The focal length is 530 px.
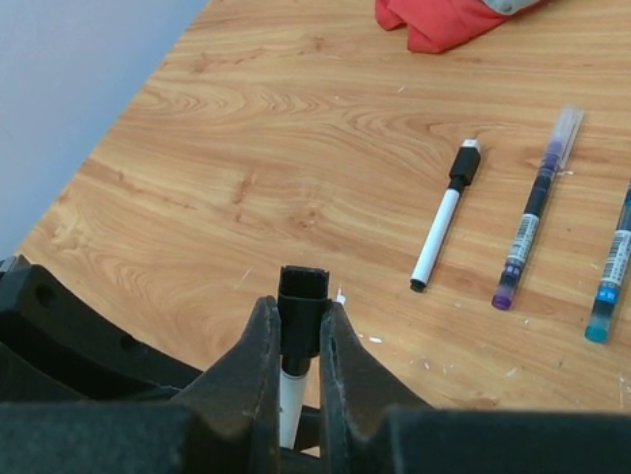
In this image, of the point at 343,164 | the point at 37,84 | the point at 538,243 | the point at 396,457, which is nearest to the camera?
the point at 396,457

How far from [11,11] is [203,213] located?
398 millimetres

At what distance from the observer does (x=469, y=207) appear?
340 mm

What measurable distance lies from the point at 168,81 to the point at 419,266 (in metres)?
0.49

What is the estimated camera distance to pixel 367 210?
0.38 metres

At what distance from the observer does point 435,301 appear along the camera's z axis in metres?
0.32

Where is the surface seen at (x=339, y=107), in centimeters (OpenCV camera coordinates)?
(2.1, -11.4, 46.5)

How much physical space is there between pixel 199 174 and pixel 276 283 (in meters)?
0.19

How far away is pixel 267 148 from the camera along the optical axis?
0.49 meters

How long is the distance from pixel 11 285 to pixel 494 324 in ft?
0.77

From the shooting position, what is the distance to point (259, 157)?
487mm

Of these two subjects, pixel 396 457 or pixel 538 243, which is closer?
pixel 396 457

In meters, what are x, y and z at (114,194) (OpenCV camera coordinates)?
(-0.228, -0.048, 0.593)

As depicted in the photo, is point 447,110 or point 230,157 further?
point 230,157

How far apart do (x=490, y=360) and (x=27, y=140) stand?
645 millimetres

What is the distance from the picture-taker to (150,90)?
0.69 metres

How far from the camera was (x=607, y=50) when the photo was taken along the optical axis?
35.1 cm

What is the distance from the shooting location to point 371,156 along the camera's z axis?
1.348ft

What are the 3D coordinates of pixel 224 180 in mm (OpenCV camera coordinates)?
(-86, -53, 495)

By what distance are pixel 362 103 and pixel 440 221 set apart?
0.533 ft

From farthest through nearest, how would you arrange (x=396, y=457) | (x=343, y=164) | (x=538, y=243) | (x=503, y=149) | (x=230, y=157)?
1. (x=230, y=157)
2. (x=343, y=164)
3. (x=503, y=149)
4. (x=538, y=243)
5. (x=396, y=457)

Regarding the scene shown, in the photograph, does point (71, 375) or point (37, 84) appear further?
point (37, 84)

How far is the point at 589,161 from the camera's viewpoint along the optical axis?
0.31 meters
